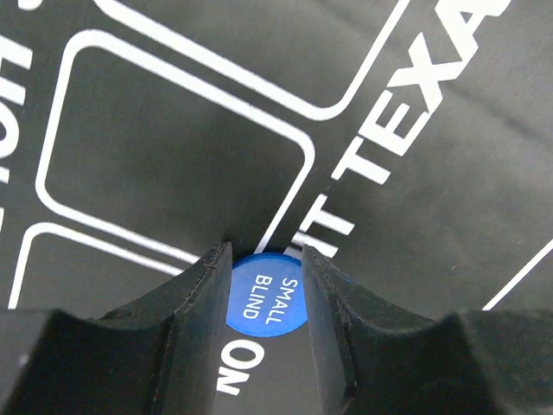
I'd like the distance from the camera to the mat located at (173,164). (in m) 0.131 metres
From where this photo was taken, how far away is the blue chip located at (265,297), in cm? 15.7 centimetres
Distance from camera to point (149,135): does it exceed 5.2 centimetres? yep
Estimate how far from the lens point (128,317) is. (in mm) 70 millimetres
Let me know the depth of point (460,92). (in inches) 4.9 inches
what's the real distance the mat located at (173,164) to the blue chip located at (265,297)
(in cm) 7.3 centimetres
